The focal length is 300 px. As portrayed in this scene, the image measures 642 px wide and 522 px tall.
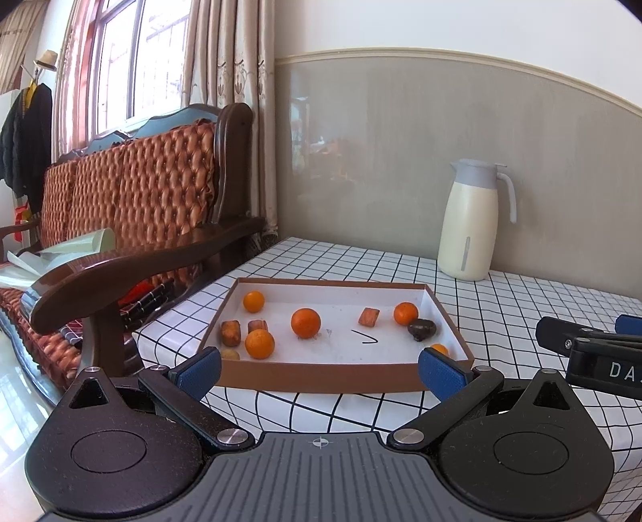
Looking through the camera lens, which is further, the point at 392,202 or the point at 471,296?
the point at 392,202

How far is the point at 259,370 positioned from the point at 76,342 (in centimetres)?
47.1

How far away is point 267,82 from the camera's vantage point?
2.365 feet

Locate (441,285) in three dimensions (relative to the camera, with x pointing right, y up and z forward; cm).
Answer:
(26.0, -1.7, 61.3)

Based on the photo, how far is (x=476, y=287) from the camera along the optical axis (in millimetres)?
606

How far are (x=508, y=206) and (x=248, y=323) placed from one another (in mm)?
675

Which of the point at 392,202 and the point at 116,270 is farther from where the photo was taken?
the point at 392,202

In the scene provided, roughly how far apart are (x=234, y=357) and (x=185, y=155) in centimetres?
65.2

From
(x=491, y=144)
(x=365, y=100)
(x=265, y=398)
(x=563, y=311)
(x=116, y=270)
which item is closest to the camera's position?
(x=265, y=398)

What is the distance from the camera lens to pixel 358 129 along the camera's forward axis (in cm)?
73.5

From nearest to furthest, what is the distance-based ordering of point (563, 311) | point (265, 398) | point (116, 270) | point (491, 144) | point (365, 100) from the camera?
point (265, 398)
point (116, 270)
point (563, 311)
point (491, 144)
point (365, 100)

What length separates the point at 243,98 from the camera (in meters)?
0.75

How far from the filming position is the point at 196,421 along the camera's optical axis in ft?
0.21

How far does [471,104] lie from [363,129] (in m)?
0.30

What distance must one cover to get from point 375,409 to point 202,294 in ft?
1.27

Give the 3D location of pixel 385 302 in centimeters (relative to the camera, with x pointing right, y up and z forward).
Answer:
(11.2, -4.3, 51.3)

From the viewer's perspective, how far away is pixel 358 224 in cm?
83.1

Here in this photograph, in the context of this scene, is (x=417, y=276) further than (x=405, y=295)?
Yes

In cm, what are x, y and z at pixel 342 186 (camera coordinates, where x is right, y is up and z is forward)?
(6.0, 25.2, 81.1)

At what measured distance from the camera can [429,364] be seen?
123 millimetres

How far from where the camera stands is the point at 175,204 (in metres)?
0.77

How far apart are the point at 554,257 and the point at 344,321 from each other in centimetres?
63.4

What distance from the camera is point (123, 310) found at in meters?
0.64
